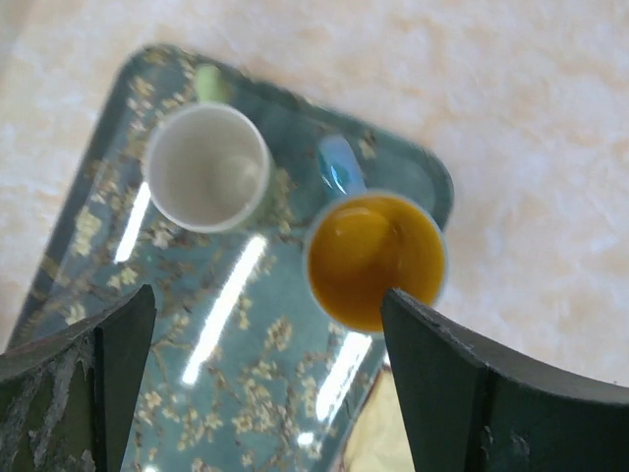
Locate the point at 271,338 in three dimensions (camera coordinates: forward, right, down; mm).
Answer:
(368, -38, 89)

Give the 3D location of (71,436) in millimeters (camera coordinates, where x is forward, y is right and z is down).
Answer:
(83, -50, 41)

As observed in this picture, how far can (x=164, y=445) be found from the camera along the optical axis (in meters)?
0.37

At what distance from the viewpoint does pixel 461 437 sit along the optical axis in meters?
0.09

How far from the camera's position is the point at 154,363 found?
37.1 cm

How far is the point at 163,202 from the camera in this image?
0.27 m

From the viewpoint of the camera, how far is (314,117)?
1.196ft

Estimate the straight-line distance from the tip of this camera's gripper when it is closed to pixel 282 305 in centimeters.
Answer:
22.3

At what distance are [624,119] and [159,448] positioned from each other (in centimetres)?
48.6

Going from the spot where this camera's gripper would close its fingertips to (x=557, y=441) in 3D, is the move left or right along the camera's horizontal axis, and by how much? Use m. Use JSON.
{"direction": "right", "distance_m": 0.050}

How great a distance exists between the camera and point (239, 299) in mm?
368

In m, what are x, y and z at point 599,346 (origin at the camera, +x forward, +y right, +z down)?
(0.367, 0.234, 0.091)

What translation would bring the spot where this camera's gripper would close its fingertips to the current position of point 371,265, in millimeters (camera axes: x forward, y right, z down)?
(212, 63, 3)

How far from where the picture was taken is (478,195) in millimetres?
368

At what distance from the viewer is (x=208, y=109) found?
27.0 centimetres

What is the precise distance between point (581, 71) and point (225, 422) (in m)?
0.42

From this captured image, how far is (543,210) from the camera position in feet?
1.20

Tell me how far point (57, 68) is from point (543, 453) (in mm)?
456

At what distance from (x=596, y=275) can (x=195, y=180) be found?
1.114 feet

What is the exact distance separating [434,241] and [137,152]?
0.27 m

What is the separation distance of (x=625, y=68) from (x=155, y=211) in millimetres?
408

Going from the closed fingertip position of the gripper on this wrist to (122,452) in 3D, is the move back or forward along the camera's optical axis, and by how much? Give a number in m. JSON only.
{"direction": "back", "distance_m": 0.035}
